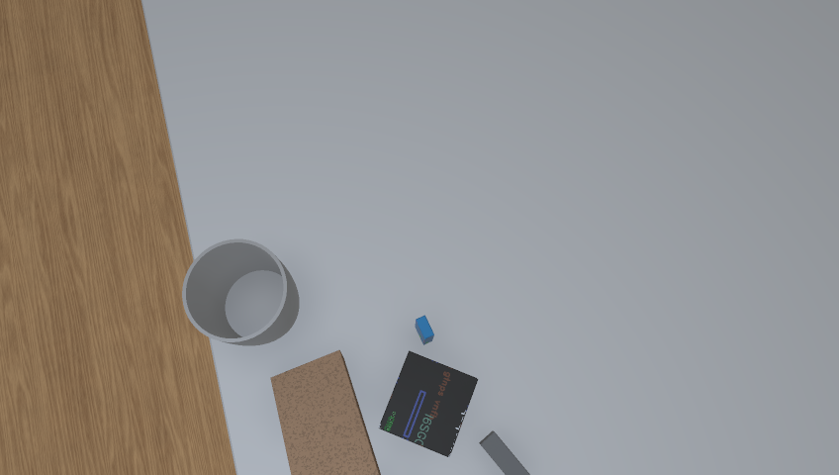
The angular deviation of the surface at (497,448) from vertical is 90 deg.
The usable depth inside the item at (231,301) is 9.5 cm.
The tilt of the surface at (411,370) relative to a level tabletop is 0 deg.
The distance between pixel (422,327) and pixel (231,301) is 20.0 cm.
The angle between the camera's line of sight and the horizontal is 76 deg.
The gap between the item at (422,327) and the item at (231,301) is 11.0 cm.
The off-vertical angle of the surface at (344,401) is 60 deg.
